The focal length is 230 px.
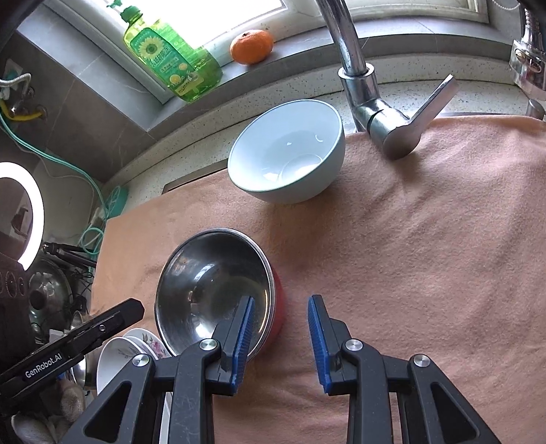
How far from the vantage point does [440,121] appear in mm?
174

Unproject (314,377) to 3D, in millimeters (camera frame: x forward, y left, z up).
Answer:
(144, -32, -120)

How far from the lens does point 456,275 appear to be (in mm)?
124

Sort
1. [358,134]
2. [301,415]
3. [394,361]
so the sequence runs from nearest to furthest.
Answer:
[394,361] → [301,415] → [358,134]

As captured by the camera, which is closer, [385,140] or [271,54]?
[385,140]

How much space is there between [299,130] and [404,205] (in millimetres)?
120

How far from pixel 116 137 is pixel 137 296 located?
0.407 meters

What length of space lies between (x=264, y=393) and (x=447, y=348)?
0.502ft

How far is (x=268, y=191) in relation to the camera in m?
0.168

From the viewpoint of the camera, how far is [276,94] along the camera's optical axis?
0.343 metres

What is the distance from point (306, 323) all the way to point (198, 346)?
0.376 feet

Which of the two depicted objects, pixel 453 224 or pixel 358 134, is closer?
pixel 453 224

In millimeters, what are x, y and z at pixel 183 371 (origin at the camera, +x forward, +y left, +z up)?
(58, 30, -48)

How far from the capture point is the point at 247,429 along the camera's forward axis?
0.142 meters

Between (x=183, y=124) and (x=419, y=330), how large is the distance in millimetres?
510

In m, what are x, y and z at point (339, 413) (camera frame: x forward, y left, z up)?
(0.121, -0.050, -0.144)

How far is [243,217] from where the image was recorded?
0.805 feet

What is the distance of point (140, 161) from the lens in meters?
0.514

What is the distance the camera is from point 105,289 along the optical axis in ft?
1.172

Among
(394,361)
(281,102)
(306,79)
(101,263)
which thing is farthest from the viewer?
(101,263)

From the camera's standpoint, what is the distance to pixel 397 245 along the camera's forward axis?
0.519 ft

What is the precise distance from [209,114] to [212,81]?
0.066 m

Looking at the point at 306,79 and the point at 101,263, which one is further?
the point at 101,263
